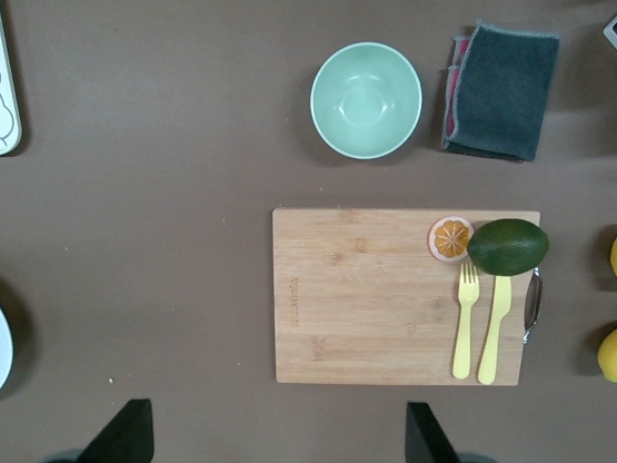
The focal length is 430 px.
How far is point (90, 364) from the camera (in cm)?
60.9
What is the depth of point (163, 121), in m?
0.529
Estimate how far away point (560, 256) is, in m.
0.551
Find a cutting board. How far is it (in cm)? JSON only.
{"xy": [367, 306], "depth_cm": 56.2}
